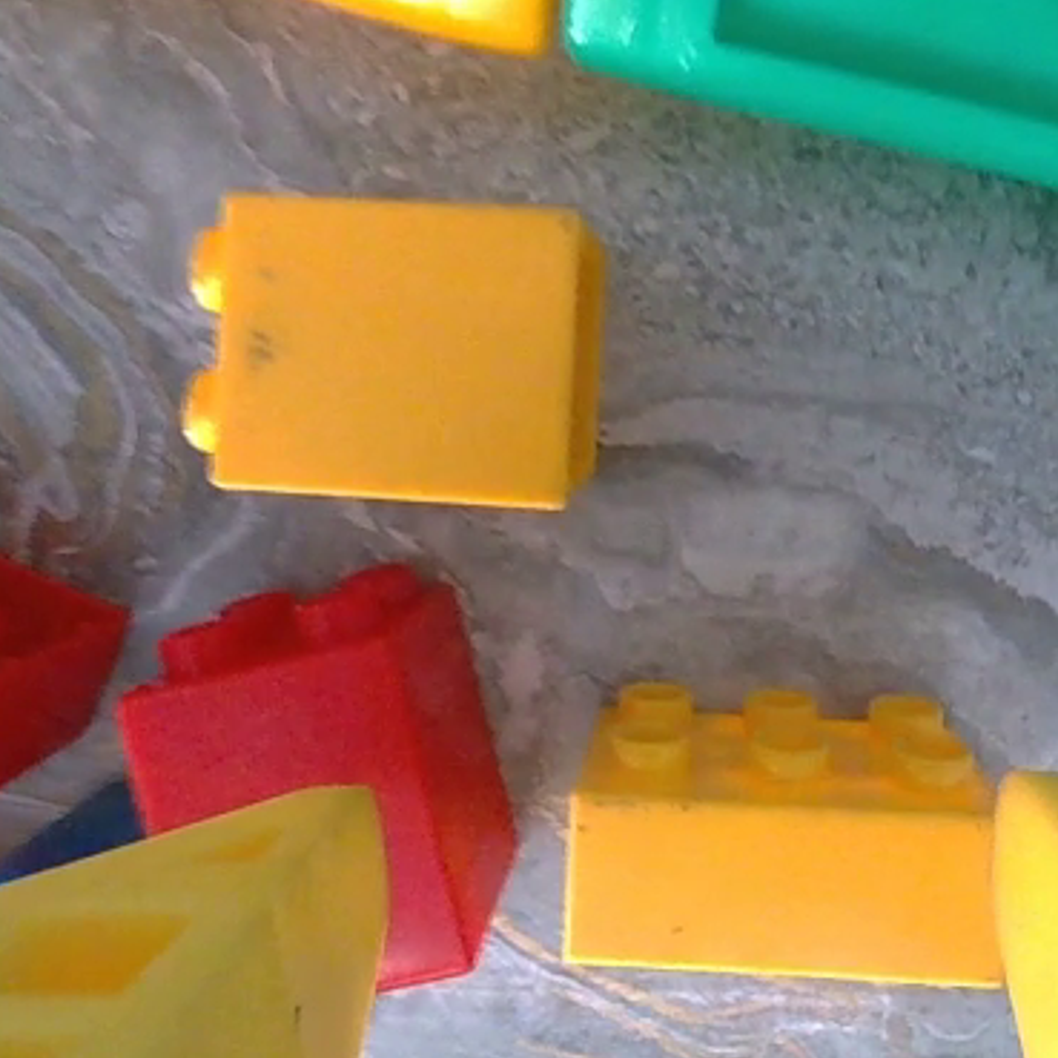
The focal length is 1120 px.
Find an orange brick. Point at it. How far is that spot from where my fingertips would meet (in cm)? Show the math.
Where the fingertips would meet: at (690, 835), depth ≈ 9.3 cm
Orange brick: at (784, 847), depth ≈ 12.2 cm
Forward = object depth − fingertip depth = 12.2 − 9.3 = 2.9 cm
Right of the fingertips ≈ 1.1 cm
Down from the fingertips ≈ 1.2 cm
Straight-line distance = √(forward² + right² + down²) = √(2.9² + 1.1² + 1.2²) = 3.3 cm
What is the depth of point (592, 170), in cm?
14.9
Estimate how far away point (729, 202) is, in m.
0.149
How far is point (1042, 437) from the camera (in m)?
0.149
